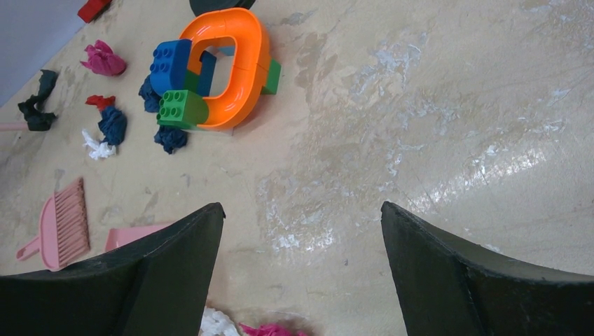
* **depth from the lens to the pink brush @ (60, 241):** 0.456 m
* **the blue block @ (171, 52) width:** 0.036 m
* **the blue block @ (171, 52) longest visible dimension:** 0.057 m
